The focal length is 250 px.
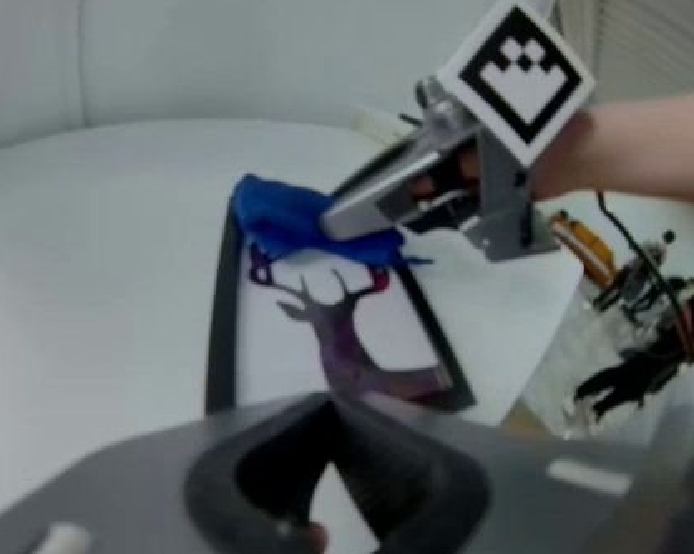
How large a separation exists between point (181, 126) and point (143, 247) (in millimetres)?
313

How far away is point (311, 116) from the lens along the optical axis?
0.536m

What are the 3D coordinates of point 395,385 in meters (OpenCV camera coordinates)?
(0.030, 0.065, 0.142)

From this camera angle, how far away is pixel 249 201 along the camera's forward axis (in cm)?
15.8

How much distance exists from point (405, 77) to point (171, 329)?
2.651ft

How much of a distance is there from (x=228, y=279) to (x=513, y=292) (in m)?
0.290

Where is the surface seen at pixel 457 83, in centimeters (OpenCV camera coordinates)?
(5.3, -9.0, 9.5)

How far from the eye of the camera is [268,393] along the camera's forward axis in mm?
114

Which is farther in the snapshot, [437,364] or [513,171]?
[437,364]

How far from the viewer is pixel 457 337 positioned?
189mm

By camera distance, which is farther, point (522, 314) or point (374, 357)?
point (522, 314)

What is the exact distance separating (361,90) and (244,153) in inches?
17.25

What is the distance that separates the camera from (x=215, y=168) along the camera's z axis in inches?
9.95

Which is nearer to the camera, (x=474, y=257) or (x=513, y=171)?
(x=513, y=171)

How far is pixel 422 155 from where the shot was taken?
13.8 centimetres

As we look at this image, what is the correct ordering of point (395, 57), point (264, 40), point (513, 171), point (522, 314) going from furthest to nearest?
point (395, 57) > point (264, 40) > point (522, 314) > point (513, 171)

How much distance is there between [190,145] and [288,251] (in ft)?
0.852

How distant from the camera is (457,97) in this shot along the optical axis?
0.098 metres

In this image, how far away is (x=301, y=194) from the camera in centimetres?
17.7

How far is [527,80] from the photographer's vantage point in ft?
0.286

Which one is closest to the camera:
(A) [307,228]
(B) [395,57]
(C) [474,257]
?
(A) [307,228]

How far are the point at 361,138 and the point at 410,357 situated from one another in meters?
0.519

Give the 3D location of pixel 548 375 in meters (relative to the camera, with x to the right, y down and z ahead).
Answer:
(1.318, 0.646, 1.353)
